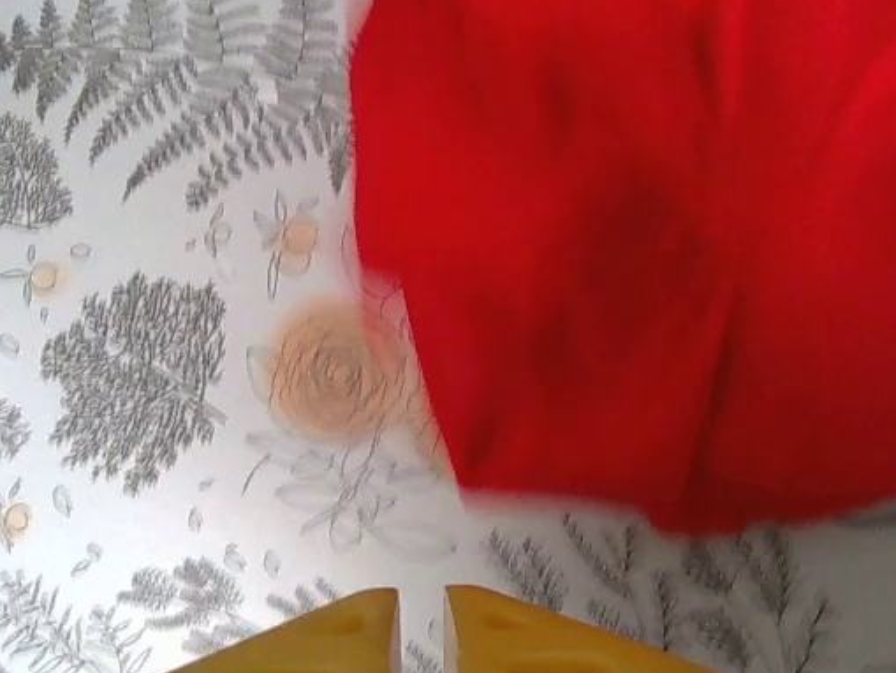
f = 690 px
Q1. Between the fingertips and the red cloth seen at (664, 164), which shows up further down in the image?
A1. the fingertips

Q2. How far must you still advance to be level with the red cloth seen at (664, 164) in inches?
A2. approximately 4.9 inches

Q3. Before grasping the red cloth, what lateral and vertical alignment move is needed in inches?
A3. right: 2.7 inches; up: 1.6 inches

